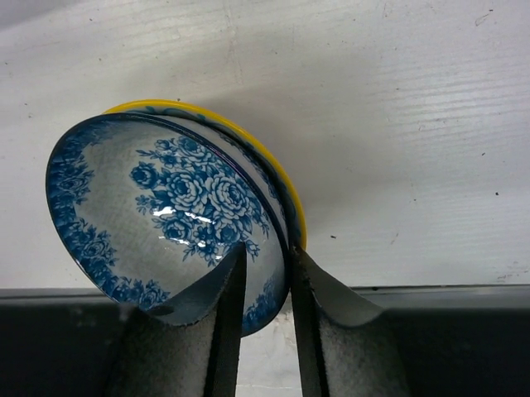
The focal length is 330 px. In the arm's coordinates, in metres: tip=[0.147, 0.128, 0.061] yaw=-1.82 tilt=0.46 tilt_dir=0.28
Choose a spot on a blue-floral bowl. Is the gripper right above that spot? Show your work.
Blue-floral bowl: pixel (153, 196)
Going straight down, the gripper lands at: (270, 238)
Offset right in the picture: about -0.063 m
Offset up in the picture: about 0.012 m
Picture right, in the arm's axes = (cos(yaw), sin(yaw)) = (cos(-1.82), sin(-1.82)) = (-0.247, -0.969)
Picture up, in the arm's axes = (-sin(yaw), cos(yaw)) = (0.969, -0.247)
Move = offset right * picture right + offset up * picture up = -0.063 * (-0.247, -0.969) + 0.012 * (0.969, -0.247) = (0.027, 0.058) m
Target = tip + move = (0.147, 0.128) + (0.027, 0.058) = (0.174, 0.186) m
Length of the move = sqrt(0.027^2 + 0.058^2) = 0.064 m
Lined up (within 0.02 m)? 0.064 >= 0.02, so no
